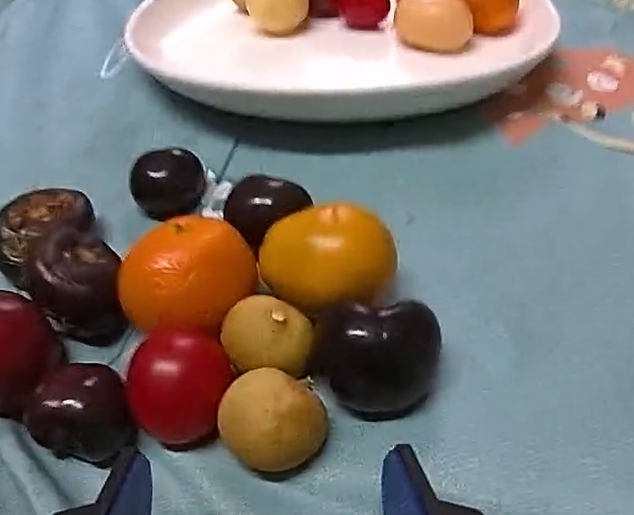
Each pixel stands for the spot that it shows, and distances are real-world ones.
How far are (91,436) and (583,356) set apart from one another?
150mm

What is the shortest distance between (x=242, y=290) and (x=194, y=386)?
1.41 inches

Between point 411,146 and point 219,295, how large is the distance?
0.124 m

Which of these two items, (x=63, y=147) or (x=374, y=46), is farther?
(x=374, y=46)

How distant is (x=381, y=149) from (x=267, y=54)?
0.116 meters

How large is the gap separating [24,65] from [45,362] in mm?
309

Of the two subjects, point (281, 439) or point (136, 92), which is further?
point (136, 92)

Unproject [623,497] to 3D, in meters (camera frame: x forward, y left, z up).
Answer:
(0.129, -0.086, -0.063)

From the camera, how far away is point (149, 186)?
224mm

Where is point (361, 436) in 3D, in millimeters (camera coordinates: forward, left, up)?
(154, -13, -50)

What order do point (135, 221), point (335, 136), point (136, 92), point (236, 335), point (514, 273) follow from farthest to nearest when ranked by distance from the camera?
point (136, 92), point (335, 136), point (135, 221), point (514, 273), point (236, 335)

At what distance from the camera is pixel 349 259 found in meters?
0.166

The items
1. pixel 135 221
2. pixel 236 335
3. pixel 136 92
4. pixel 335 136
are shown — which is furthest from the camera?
pixel 136 92

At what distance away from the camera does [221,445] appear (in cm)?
15.4

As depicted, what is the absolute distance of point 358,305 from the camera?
157 mm

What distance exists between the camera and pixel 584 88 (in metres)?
0.286

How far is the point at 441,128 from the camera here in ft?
0.847

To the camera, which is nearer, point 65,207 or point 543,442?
point 543,442

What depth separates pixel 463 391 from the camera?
0.528 ft

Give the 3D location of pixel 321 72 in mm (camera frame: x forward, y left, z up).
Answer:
(300, -4, 101)

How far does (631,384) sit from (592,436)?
0.96 inches

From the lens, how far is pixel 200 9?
1.198ft

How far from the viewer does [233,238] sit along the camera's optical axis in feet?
0.574
